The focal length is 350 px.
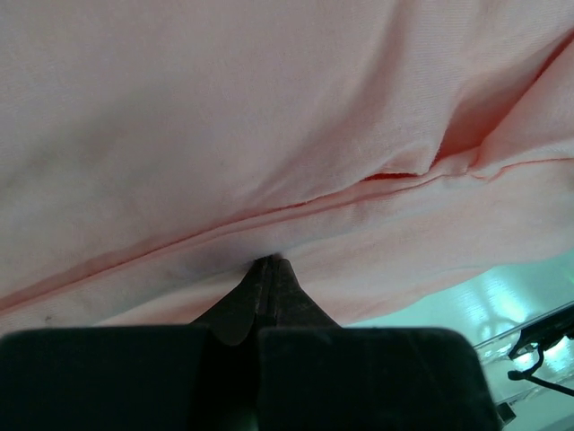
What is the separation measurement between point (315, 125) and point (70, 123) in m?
0.063

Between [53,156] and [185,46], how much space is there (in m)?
0.043

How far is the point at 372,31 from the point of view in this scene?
0.090 meters

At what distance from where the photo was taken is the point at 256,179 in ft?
0.357

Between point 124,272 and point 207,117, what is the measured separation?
0.060 meters

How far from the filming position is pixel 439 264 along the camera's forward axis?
0.565ft

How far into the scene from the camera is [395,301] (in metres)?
0.185

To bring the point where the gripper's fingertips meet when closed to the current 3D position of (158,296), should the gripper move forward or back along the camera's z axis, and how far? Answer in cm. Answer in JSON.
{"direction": "back", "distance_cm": 2.1}

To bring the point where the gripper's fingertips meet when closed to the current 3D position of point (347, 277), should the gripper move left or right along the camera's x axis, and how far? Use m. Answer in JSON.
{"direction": "right", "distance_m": 0.032}

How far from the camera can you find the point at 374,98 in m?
0.100

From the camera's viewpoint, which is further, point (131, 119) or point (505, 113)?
point (505, 113)

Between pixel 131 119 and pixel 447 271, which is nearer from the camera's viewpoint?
pixel 131 119

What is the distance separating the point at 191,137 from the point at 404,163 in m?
0.068

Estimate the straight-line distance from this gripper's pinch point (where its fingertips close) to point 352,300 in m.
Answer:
0.051

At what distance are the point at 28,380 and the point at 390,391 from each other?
3.2 centimetres

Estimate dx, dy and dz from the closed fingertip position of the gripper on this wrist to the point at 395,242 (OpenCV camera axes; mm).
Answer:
(53, -6, 7)

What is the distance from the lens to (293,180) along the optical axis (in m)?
0.113

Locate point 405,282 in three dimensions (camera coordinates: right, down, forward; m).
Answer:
(0.058, 0.031, 0.176)

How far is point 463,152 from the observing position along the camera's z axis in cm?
12.7

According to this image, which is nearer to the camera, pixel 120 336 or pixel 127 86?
pixel 120 336

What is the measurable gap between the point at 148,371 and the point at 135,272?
92 millimetres

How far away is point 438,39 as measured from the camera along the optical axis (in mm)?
96

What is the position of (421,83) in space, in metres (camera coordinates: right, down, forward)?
(0.038, -0.040, 0.102)

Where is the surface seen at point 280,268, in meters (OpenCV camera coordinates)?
(-0.003, 0.017, 0.121)

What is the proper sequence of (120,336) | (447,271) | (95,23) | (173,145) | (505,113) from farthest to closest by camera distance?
1. (447,271)
2. (505,113)
3. (173,145)
4. (95,23)
5. (120,336)

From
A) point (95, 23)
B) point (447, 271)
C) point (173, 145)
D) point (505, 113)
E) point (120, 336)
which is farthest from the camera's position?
point (447, 271)

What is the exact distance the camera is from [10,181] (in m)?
0.089
